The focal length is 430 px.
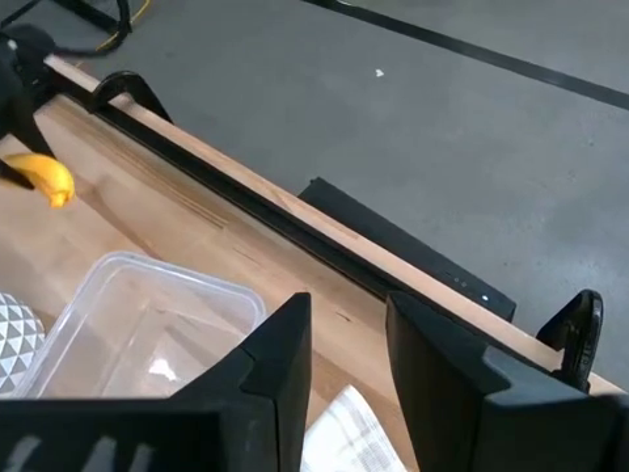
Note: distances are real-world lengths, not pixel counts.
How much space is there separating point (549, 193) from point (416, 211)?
1.417 feet

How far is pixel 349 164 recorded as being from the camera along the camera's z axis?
5.100 ft

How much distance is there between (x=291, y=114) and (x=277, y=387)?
5.702ft

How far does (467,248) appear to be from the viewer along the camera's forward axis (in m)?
1.327

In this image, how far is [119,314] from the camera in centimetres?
41.0

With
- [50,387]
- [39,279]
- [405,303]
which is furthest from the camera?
[39,279]

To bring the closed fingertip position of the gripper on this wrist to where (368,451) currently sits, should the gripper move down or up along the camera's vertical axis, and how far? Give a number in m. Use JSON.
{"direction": "down", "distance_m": 0.137}

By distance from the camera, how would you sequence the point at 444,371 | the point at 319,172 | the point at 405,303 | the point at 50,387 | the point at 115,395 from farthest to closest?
the point at 319,172, the point at 115,395, the point at 50,387, the point at 405,303, the point at 444,371

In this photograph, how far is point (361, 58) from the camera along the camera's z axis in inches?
71.86

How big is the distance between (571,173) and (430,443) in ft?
5.180

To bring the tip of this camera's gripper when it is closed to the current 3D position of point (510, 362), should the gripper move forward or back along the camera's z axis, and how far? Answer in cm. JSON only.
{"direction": "back", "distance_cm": 4.1}

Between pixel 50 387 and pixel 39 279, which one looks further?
pixel 39 279

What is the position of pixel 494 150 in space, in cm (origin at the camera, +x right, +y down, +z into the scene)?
(63.3, -30.2, 149.2)

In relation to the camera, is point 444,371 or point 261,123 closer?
point 444,371

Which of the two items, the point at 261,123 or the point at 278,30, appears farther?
the point at 278,30

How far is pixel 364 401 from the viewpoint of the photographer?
32.1 cm

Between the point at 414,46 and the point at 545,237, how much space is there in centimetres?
100.2

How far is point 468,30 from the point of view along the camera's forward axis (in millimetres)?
1808

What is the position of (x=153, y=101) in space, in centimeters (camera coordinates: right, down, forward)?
(-21.8, -18.3, 57.5)

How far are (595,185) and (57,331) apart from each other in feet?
5.036

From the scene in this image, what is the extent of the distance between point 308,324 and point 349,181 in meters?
1.450

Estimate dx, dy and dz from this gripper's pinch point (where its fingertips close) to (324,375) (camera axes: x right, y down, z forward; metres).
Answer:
(-0.002, 0.099, 0.249)

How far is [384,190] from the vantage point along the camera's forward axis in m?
1.478

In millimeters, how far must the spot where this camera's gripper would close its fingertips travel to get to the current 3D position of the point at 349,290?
284

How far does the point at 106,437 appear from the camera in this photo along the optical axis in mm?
35

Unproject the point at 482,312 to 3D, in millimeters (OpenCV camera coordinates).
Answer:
(139, 63, 351)

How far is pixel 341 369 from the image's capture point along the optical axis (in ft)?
1.175
